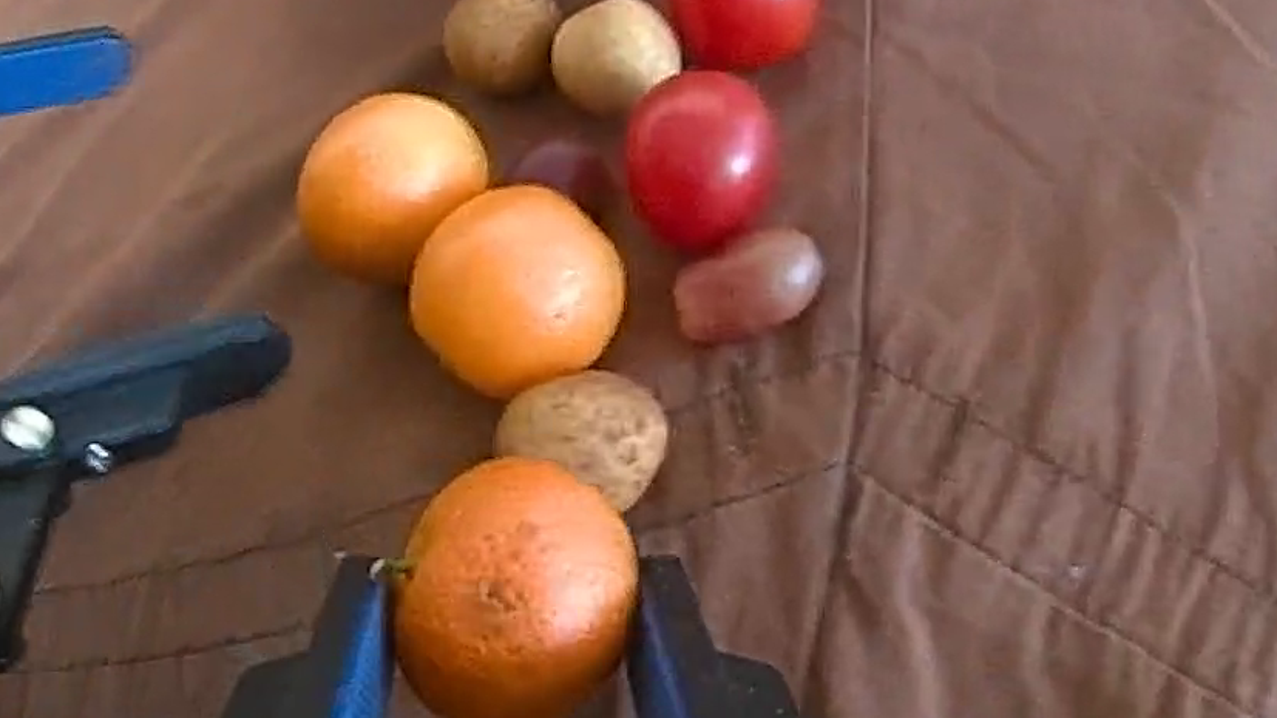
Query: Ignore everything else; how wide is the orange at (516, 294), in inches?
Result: 1.4 in
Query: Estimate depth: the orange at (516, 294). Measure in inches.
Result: 5.9 in
